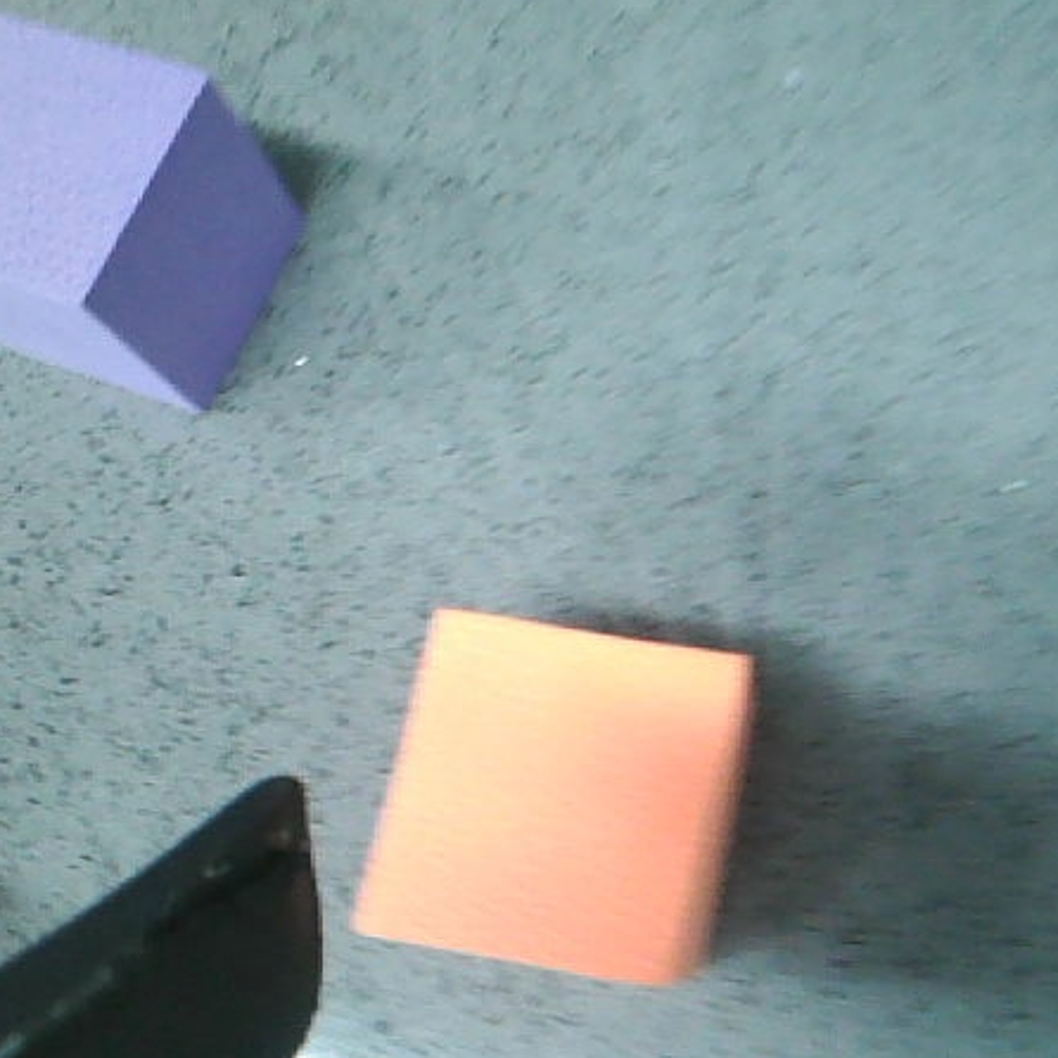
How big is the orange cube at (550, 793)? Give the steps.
Actual span ≈ 6.1 cm
Endpoints: (397, 765), (730, 827)
Apparent span = √((730 − 397)² + (827 − 765)²) = 339 px
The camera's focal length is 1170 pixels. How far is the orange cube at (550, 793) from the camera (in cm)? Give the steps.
Depth = focal length × actual span ÷ apparent span = 1170 × 6.1 ÷ 339 = 21.1 cm
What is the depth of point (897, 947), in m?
0.254
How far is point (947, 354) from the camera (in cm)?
29.5
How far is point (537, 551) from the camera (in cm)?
28.6
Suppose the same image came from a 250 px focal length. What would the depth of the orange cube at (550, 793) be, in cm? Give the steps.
Depth = focal length × actual span ÷ apparent span = 250 × 6.1 ÷ 339 = 4.5 cm
